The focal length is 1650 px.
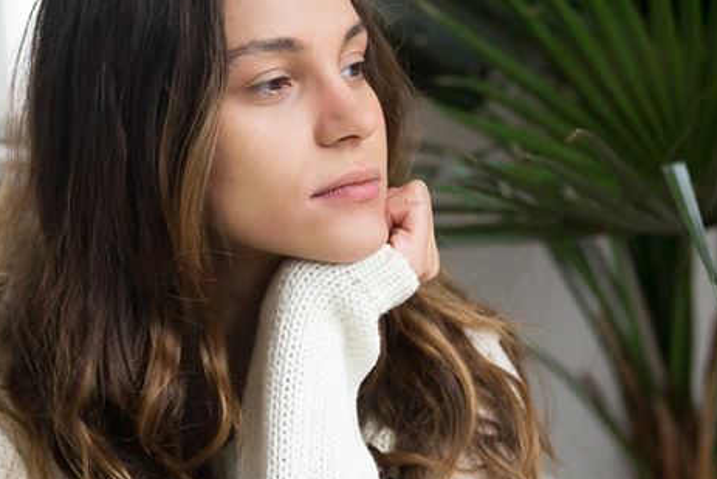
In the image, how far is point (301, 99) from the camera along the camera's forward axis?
119 centimetres

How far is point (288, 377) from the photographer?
3.92 feet

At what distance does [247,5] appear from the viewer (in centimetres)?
117

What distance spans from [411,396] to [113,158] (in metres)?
0.33

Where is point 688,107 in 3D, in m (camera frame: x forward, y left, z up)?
(1.40, -0.28, 0.11)

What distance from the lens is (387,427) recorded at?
53.1 inches

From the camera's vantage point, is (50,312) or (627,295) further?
(627,295)

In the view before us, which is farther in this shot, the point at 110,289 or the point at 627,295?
the point at 627,295

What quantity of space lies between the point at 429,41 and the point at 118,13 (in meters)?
0.68

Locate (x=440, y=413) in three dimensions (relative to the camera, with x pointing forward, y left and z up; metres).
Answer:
(1.34, -0.07, -0.14)

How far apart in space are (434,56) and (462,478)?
2.02ft

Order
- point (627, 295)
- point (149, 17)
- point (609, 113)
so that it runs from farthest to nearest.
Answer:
point (627, 295) → point (609, 113) → point (149, 17)

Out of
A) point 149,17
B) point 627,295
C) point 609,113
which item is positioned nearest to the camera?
point 149,17

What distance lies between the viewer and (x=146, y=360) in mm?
1262

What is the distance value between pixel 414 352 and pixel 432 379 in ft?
0.09

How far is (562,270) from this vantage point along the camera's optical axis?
1.92 metres

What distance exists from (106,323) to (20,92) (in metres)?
0.23

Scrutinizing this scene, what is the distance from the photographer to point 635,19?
1384 mm

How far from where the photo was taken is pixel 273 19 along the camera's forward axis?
3.85 feet

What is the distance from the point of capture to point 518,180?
137 centimetres

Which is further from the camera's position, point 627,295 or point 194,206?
point 627,295

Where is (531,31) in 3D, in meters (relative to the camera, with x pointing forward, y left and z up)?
(1.48, -0.15, 0.18)

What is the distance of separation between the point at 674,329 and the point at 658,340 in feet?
0.17
